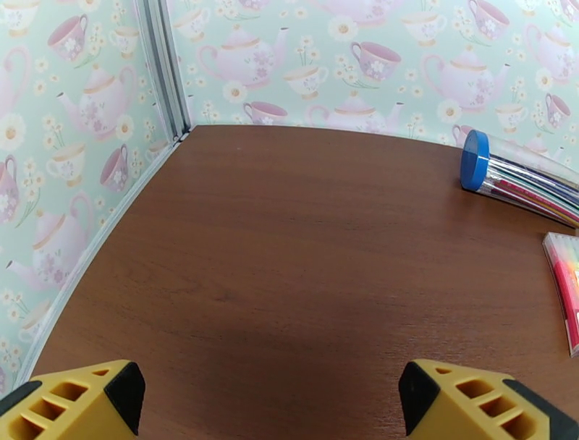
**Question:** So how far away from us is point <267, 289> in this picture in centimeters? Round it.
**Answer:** 23 cm.

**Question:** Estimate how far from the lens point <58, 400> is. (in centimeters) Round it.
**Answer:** 6 cm.

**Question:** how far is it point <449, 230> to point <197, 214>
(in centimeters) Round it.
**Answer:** 24 cm.

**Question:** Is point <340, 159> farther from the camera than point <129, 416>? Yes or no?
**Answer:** Yes.

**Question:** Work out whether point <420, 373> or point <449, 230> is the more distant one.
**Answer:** Point <449, 230>.

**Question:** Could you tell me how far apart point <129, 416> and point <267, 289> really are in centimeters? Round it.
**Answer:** 16 cm.

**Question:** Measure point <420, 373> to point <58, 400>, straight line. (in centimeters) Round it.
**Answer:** 11 cm.

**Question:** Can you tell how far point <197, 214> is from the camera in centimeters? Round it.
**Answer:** 29 cm.

